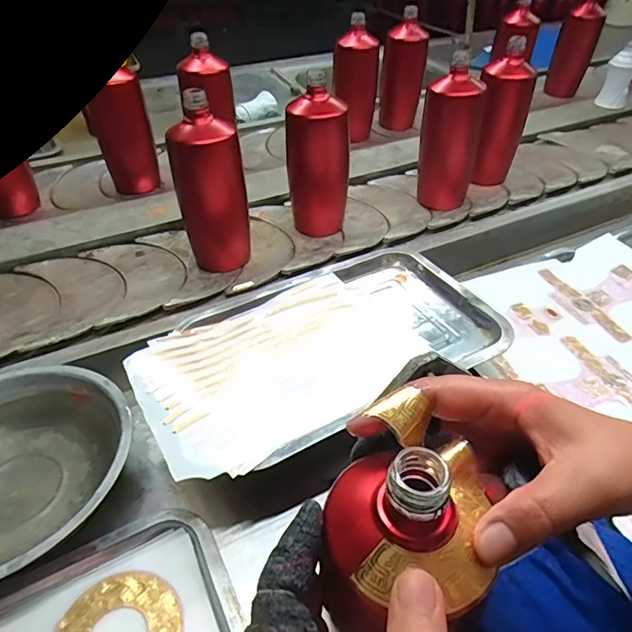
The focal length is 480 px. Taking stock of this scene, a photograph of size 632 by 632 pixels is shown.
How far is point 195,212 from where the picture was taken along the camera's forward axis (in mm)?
580

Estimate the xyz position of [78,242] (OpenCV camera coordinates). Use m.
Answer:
(-0.327, -0.101, 0.662)

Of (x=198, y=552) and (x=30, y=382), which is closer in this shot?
(x=198, y=552)

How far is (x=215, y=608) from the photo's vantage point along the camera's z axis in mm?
332

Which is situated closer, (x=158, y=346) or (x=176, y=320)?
(x=158, y=346)

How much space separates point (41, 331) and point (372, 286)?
14.63 inches

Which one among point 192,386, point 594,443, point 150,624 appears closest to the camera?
point 594,443

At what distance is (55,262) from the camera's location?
63.6 centimetres

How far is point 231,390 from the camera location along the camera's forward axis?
1.426 ft

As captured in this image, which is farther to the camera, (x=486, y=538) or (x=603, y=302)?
(x=603, y=302)

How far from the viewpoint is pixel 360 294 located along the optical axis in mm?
545

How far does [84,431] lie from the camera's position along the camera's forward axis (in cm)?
44.8

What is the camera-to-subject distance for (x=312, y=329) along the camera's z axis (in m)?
0.502

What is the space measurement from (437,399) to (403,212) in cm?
54.2

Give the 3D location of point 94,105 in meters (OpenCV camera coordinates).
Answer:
(-0.331, -0.313, 0.716)

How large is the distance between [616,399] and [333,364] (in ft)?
0.922

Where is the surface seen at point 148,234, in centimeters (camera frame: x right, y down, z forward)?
(-23.8, -11.6, 68.4)

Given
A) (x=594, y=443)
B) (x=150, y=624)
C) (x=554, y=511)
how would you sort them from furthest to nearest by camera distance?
(x=150, y=624) → (x=594, y=443) → (x=554, y=511)

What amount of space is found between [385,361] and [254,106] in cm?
81.8

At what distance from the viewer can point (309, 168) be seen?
64.7 cm

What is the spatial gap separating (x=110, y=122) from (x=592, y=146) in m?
0.856

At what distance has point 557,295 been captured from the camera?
1.951ft

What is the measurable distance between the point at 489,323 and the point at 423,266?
0.116 metres
